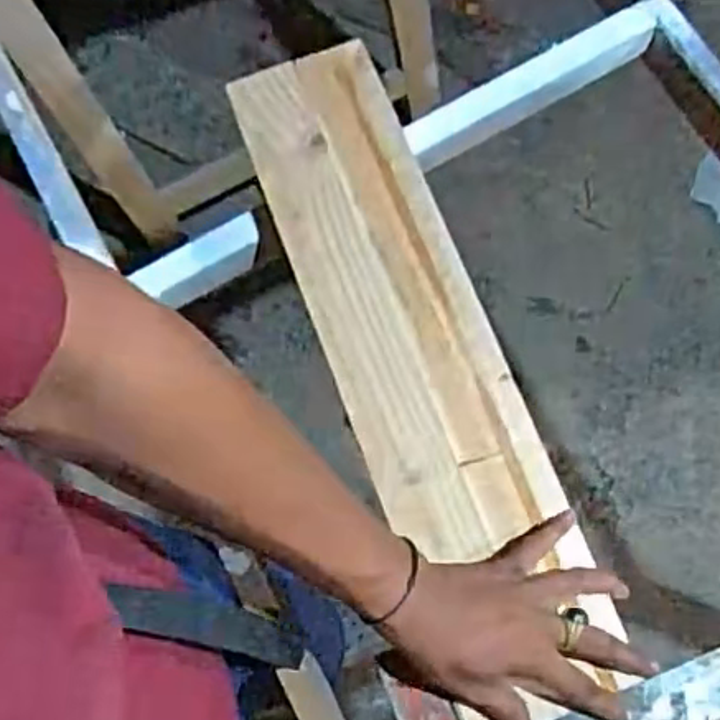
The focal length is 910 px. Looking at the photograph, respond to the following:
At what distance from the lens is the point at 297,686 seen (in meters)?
0.643

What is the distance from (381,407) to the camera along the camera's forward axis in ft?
2.270

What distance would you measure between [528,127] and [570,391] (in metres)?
0.487

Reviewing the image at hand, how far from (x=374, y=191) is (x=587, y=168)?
99.8cm

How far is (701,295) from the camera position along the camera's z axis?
1537mm

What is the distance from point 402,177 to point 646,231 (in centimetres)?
95.2

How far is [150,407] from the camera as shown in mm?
385

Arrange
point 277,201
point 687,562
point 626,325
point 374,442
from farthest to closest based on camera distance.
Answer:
point 626,325 → point 687,562 → point 277,201 → point 374,442

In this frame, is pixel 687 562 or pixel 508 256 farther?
pixel 508 256

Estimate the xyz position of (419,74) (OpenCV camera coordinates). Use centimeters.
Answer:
(11.0, -48.5, 167.1)

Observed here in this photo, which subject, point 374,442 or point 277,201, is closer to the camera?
point 374,442

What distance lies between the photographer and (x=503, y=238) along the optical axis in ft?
5.451

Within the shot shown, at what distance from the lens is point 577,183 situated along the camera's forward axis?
1656 millimetres

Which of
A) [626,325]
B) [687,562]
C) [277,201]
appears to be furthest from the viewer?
[626,325]

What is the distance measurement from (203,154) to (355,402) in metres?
1.301

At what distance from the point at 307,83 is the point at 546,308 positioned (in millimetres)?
853

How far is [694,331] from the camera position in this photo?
1515 mm

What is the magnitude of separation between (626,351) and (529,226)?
29.7cm

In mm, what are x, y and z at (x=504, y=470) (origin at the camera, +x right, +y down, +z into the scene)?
(104, 79, 647)

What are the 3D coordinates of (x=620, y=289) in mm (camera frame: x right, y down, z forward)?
(451, -124, 1575)

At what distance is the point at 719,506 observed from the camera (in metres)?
1.394

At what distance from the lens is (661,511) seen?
140.7cm

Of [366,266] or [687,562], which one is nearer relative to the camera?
[366,266]
